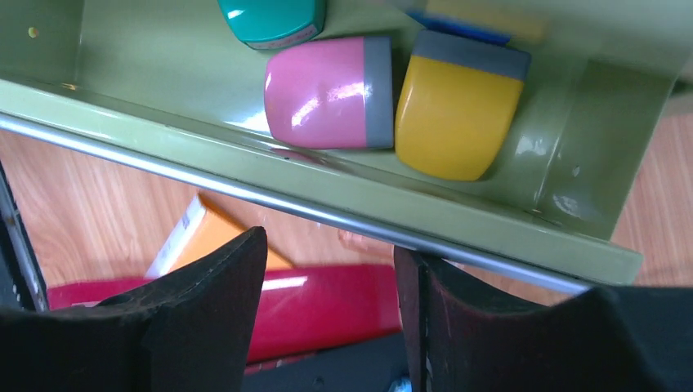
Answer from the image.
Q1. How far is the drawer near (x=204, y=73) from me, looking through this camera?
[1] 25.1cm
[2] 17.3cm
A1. 2

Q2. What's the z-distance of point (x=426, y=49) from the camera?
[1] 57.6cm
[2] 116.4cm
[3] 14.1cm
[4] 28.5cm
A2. 3

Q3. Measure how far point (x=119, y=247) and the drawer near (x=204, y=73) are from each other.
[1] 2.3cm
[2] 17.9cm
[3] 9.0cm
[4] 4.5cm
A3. 2

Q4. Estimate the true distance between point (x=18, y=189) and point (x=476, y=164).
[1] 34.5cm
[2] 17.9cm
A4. 1

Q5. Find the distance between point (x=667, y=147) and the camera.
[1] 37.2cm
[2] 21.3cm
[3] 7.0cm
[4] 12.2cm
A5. 2

